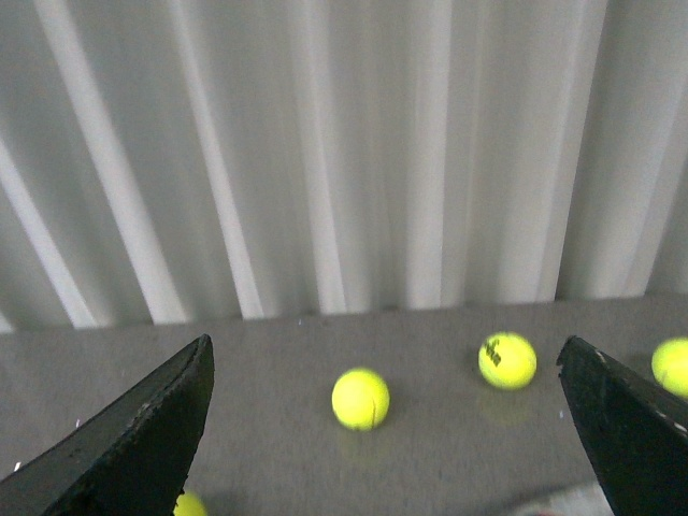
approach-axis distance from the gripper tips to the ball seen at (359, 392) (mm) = 263
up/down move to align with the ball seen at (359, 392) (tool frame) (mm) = 291 down
